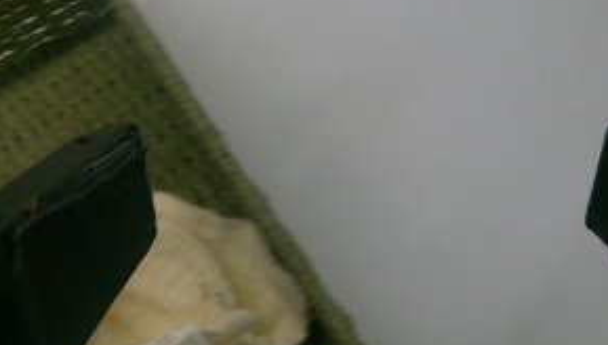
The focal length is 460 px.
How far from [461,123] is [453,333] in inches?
4.91

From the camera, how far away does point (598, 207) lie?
8.4cm

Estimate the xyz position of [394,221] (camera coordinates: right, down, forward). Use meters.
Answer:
(0.054, 0.029, 0.267)

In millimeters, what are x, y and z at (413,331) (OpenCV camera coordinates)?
(60, 86, 248)

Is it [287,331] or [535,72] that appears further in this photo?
[535,72]

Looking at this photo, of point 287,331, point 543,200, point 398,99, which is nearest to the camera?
point 287,331

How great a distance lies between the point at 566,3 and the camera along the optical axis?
29.6 cm

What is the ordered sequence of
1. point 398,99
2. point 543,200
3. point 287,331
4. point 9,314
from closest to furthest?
point 9,314 < point 287,331 < point 543,200 < point 398,99

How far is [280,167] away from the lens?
28.5 cm

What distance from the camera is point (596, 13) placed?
0.290 m

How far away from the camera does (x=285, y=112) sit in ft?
0.970

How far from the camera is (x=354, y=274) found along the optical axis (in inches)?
10.26

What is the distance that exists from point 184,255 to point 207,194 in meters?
0.055

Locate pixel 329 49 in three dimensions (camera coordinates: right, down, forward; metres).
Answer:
(0.018, -0.084, 0.306)

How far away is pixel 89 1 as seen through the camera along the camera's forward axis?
316mm

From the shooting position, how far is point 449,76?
0.951 ft

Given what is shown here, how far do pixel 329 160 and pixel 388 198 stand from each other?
0.141 ft

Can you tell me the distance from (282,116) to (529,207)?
0.160 meters

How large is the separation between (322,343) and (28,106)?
0.244 metres

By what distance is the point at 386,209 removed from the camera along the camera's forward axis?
0.885 feet

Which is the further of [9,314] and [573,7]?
[573,7]

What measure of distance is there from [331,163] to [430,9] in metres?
0.131

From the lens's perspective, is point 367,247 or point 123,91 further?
point 123,91
